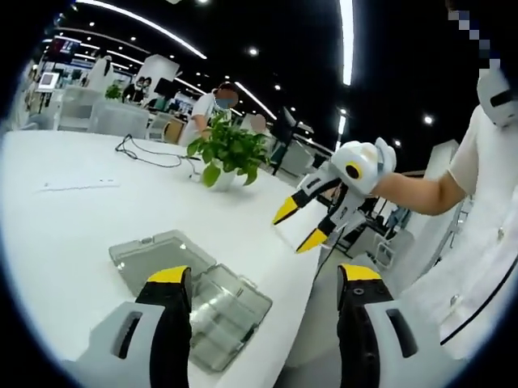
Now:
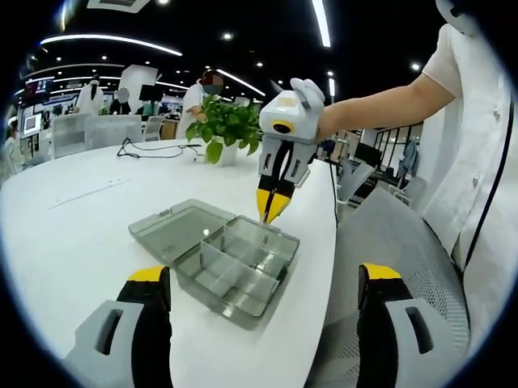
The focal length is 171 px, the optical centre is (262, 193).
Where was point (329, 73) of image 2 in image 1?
[343, 110]
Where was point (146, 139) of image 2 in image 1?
[150, 134]
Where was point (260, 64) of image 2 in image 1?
[278, 87]
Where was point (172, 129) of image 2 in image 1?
[178, 130]
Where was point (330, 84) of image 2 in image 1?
[341, 122]
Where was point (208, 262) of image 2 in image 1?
hidden
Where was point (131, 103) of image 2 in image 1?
[146, 92]
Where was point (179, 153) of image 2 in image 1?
[176, 165]
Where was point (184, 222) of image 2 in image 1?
[163, 256]
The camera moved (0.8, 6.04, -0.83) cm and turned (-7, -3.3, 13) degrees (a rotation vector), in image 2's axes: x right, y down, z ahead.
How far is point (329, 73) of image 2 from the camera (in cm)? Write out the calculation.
Same point in image 1: (343, 110)
Lens distortion: too large to triangulate
Depth ~ 325.5 cm
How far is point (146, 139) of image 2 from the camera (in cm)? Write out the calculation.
Same point in image 1: (150, 134)
Lens distortion: too large to triangulate
Depth ~ 225.1 cm
